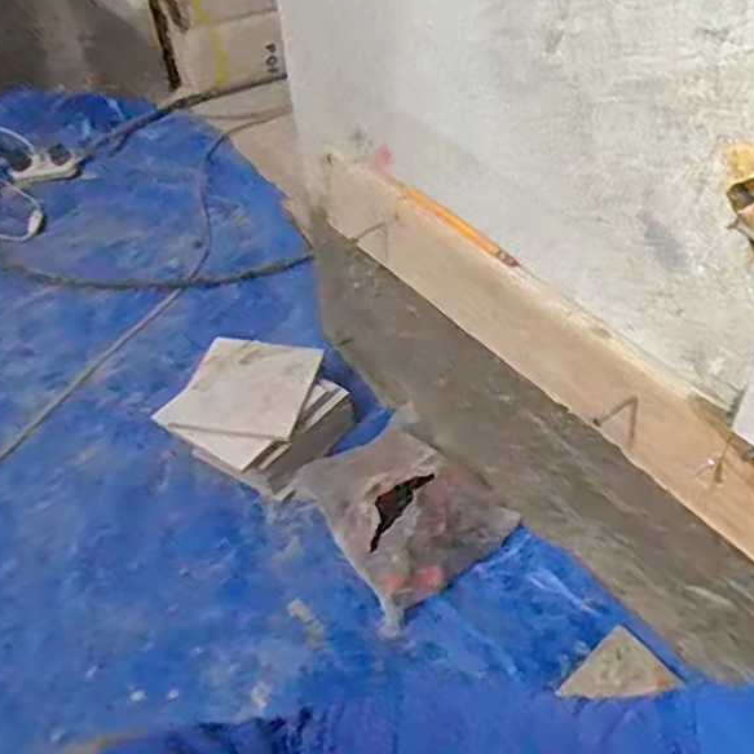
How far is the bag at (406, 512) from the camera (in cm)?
87.8
